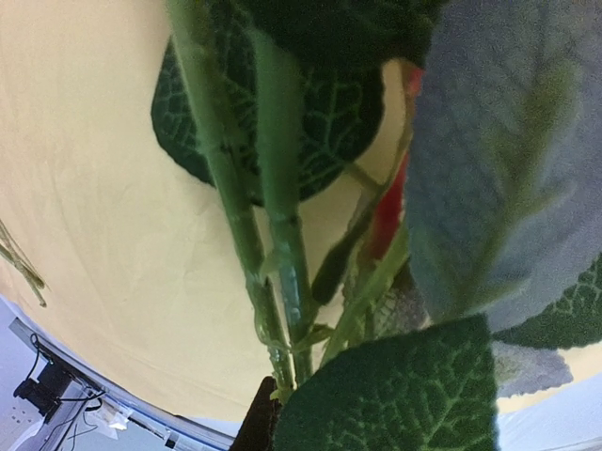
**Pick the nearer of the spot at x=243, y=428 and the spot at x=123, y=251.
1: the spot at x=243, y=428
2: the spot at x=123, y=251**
1

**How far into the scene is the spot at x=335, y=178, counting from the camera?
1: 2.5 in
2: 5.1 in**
1

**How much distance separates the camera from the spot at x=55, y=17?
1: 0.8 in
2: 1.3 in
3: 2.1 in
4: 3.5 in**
3

